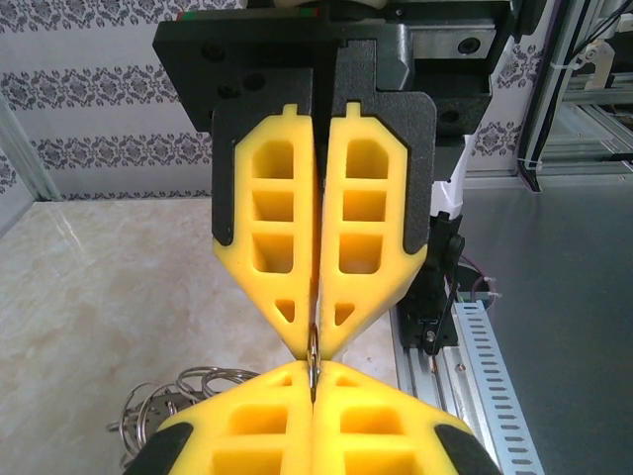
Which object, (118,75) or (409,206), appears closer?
(409,206)

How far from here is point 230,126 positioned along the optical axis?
0.102m

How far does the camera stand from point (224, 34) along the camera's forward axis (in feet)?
0.344

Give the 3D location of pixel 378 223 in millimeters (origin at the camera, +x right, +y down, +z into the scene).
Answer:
(17, -4, 96)

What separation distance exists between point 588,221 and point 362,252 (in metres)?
0.713

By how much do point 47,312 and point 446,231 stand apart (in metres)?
0.577

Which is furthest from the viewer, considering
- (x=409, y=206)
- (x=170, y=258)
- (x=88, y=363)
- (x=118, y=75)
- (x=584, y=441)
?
(x=118, y=75)

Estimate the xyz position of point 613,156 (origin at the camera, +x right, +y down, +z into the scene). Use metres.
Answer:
(0.628, -0.173, 0.795)

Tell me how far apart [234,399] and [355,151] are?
0.212ft

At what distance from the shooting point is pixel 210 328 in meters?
0.536

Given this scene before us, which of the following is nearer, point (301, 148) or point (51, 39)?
point (301, 148)

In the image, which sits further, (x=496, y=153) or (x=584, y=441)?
(x=496, y=153)

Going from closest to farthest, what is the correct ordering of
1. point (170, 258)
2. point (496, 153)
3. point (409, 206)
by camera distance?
point (409, 206), point (170, 258), point (496, 153)

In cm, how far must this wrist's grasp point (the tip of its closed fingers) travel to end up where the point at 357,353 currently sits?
41.5

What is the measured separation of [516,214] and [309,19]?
26.49 inches

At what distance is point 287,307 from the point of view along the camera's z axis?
101 mm

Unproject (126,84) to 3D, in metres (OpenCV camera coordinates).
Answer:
(-0.339, -0.288, 0.712)

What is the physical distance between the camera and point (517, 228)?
2.120ft

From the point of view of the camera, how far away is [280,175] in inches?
4.36

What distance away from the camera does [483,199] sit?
713 millimetres

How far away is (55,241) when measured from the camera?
2.311ft

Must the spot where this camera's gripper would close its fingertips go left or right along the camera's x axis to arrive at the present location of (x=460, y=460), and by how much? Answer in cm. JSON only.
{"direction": "right", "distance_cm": 2.1}

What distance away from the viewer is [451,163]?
5.81 inches

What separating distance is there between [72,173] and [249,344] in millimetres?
623

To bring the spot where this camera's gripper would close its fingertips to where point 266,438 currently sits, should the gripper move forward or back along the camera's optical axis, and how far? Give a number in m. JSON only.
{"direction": "back", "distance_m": 0.033}

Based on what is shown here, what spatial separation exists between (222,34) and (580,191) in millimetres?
802

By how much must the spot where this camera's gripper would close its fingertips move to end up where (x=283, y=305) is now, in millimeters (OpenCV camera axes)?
(-8, -18, 7)
